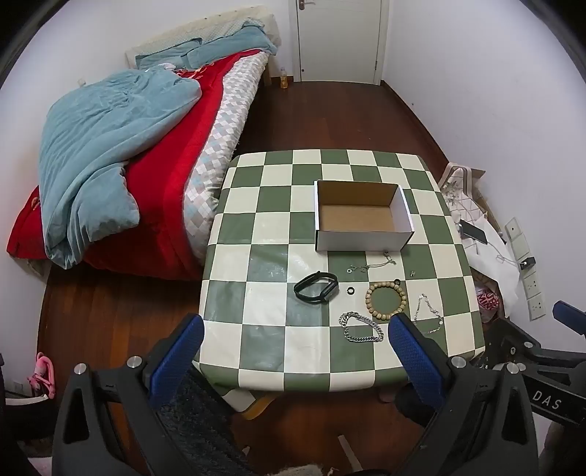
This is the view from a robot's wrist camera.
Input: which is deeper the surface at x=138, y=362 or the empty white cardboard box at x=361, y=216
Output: The empty white cardboard box at x=361, y=216.
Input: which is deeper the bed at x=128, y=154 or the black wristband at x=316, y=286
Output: The bed.
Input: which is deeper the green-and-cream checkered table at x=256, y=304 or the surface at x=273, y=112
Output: The surface at x=273, y=112.
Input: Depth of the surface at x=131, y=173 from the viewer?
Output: 51.4 centimeters.
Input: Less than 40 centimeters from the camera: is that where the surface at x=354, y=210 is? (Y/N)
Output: N.
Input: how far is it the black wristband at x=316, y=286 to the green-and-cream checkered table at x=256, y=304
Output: 11.2 centimeters.
